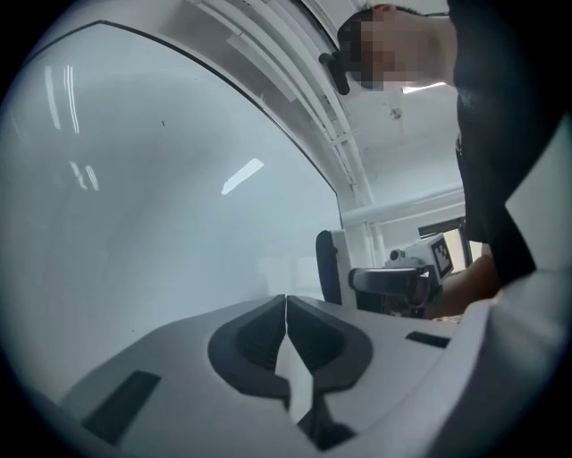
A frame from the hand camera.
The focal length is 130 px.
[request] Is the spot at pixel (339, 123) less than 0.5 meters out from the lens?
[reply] No.
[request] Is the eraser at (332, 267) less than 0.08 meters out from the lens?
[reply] No.
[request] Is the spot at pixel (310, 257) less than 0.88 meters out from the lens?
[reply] Yes.
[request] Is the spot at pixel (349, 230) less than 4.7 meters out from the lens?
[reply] Yes.
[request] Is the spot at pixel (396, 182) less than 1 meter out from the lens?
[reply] No.
